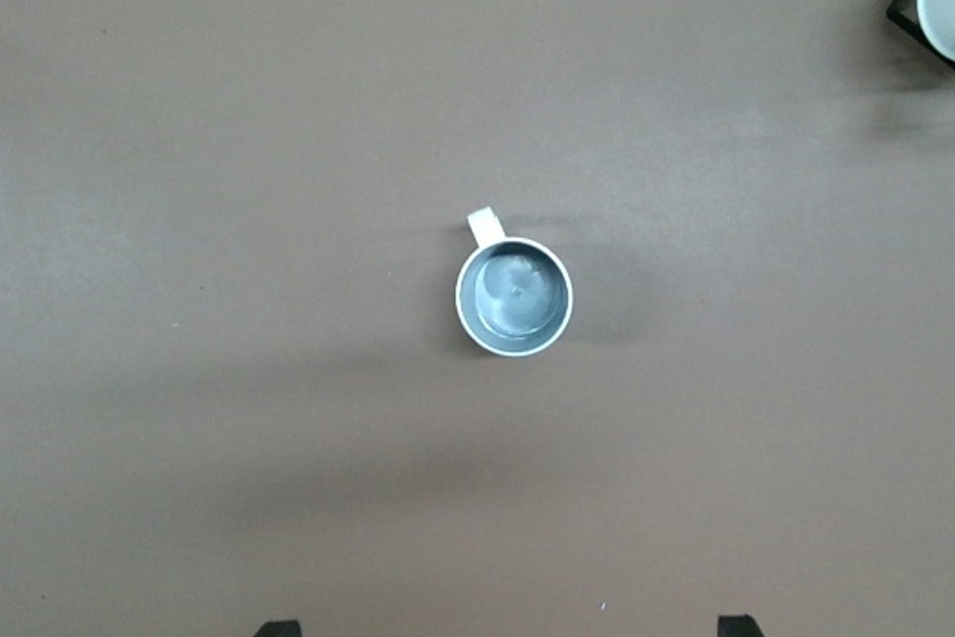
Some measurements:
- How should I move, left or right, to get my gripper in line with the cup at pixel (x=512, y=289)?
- Left
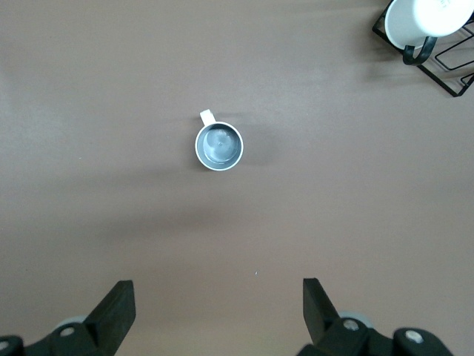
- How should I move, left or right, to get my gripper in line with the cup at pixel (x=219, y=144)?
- Left
